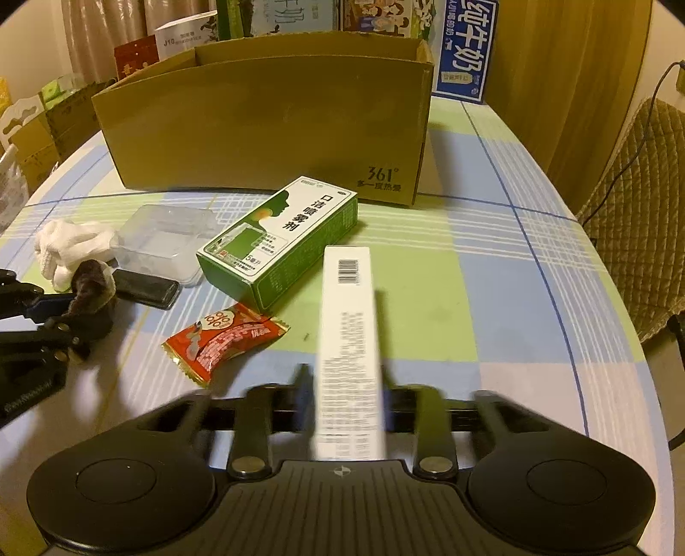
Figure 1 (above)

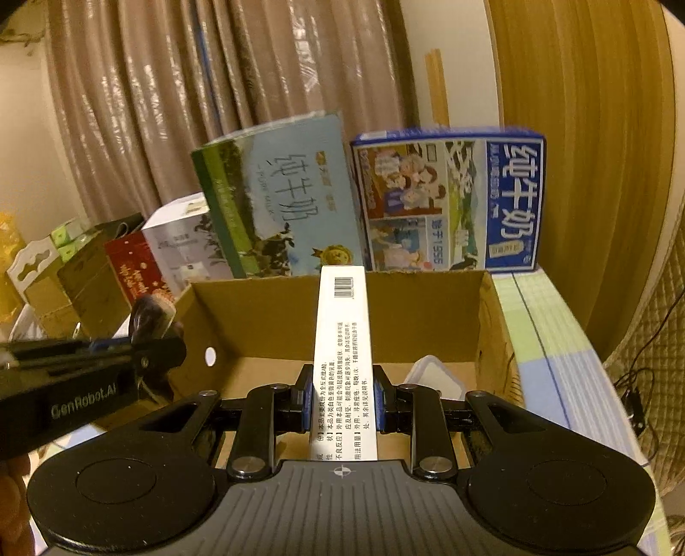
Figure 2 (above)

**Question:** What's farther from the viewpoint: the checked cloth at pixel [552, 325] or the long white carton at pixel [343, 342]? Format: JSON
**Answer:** {"result": "checked cloth"}

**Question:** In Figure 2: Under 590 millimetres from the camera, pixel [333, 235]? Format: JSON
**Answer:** {"result": true}

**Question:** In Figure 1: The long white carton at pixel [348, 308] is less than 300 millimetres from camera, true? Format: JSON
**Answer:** {"result": true}

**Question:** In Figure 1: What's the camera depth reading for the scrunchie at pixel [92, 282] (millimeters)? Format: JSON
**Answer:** {"result_mm": 166}

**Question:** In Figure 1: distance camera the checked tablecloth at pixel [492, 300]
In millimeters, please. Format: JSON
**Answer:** {"result_mm": 205}

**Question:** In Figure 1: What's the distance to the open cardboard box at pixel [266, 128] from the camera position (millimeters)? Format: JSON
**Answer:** {"result_mm": 227}

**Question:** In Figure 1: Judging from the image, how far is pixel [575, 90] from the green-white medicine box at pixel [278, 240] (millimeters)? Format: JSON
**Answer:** {"result_mm": 773}

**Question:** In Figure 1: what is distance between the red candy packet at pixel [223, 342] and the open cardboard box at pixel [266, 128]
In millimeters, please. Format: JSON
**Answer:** {"result_mm": 171}

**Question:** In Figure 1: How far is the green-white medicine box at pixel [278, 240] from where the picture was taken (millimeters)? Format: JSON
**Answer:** {"result_mm": 197}

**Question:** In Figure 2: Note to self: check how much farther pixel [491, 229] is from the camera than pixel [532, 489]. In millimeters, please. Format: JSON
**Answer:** {"result_mm": 379}

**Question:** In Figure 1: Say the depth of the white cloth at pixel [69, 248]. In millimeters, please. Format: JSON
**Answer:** {"result_mm": 189}

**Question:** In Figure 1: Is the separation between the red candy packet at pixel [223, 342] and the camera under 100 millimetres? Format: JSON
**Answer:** {"result": false}

